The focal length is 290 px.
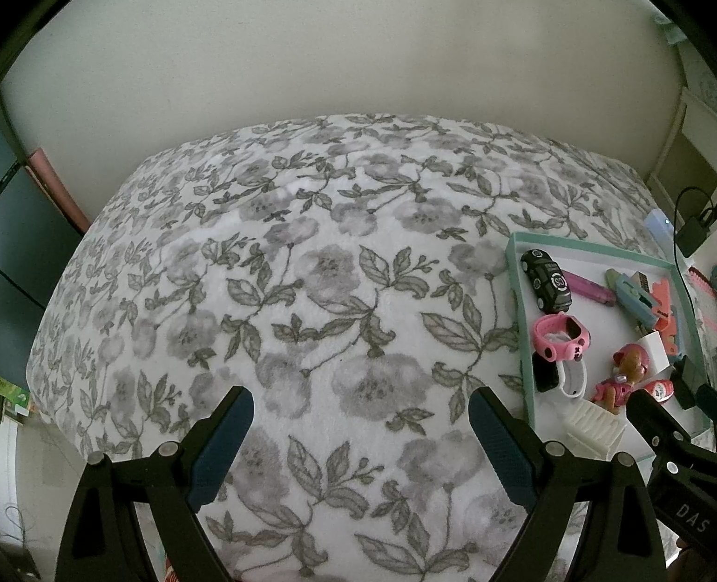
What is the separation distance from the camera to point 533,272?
242 millimetres

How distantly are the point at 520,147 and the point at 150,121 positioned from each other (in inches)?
35.30

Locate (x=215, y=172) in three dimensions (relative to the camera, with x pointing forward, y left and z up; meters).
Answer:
(0.447, 0.261, 0.222)

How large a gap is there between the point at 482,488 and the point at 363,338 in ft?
0.536

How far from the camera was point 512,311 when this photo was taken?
24.3cm

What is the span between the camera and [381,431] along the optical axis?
203 millimetres

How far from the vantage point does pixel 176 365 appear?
0.253m

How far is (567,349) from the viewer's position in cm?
16.9

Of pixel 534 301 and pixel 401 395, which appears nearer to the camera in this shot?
pixel 401 395

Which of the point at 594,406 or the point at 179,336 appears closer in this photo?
the point at 594,406

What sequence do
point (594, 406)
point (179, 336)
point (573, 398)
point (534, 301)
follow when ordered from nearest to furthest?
point (594, 406) → point (573, 398) → point (534, 301) → point (179, 336)

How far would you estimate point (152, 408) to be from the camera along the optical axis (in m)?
0.228

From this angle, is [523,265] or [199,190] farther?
[199,190]

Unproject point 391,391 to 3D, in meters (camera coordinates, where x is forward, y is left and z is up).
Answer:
(0.220, -0.027, -0.081)

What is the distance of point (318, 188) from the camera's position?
1.193 ft

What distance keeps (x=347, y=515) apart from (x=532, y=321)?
0.232 meters

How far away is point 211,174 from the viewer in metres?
0.446

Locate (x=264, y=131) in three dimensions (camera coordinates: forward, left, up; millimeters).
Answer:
(506, 193, 335)

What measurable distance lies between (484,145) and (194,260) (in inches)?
18.33

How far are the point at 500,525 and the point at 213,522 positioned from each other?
0.243 m

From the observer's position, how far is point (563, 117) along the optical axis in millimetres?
388

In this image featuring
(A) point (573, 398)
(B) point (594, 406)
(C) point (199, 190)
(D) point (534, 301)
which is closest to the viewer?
(B) point (594, 406)

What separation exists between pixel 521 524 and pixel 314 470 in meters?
0.178
